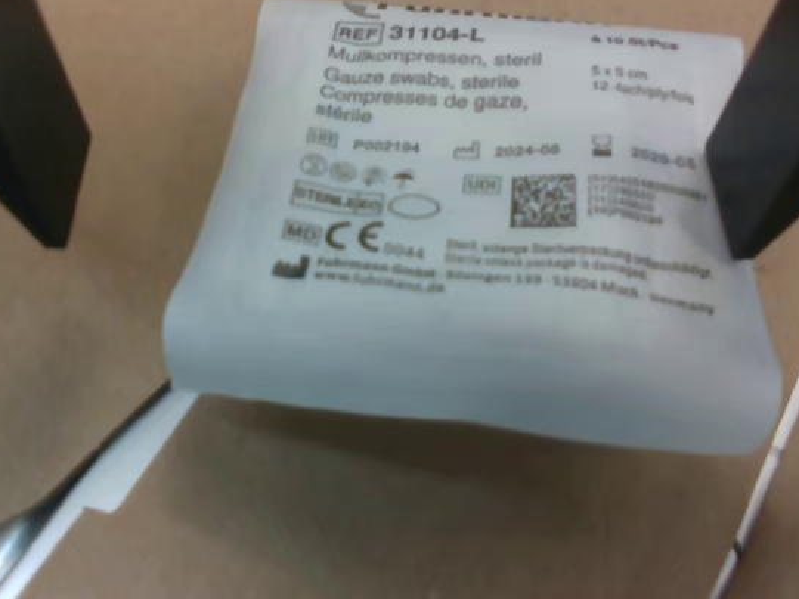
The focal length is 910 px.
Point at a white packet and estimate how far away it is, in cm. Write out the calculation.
Position in the image: (463, 226)
Edges: (213, 193), (725, 246)
Size in pixels = sqrt((725 - 213)^2 + (246 - 193)^2) = 515 px
Real size: about 6.3 cm
Depth = focal length * real size / size in pixels = 910 * 6.3 / 515 = 11.1 cm
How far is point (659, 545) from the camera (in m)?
0.12
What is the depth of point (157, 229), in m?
0.14
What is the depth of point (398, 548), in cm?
12.0
